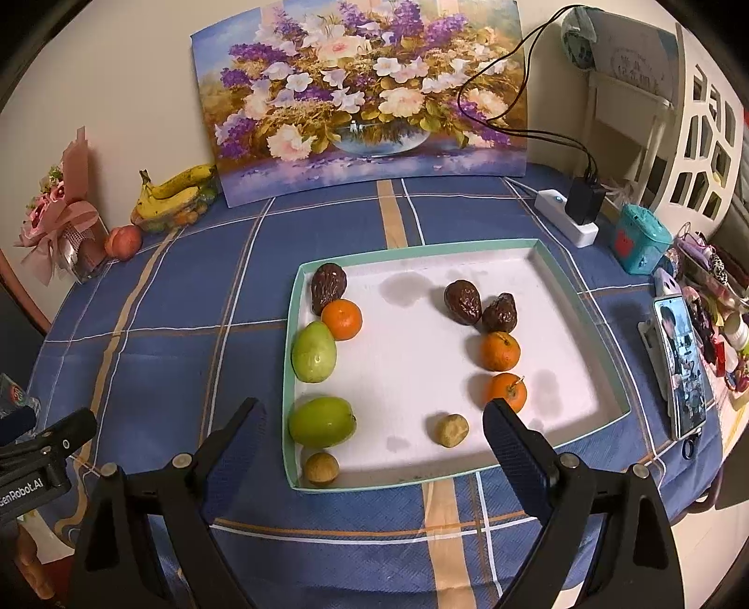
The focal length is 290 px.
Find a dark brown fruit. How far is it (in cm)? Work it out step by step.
Position in the image: (461, 294)
Endpoints: (452, 283), (477, 321)
Apparent size = sqrt((477 - 452)^2 + (321 - 283)^2) = 45 px
True size ≈ 4.4 cm
Distance from the camera = focal length * true size / apparent size = 290 * 4.4 / 45 = 28.4 cm
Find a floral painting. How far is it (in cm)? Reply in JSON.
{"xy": [316, 93], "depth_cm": 35.9}
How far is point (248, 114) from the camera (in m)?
0.37
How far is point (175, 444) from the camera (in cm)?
21.9
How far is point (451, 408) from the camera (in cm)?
22.5
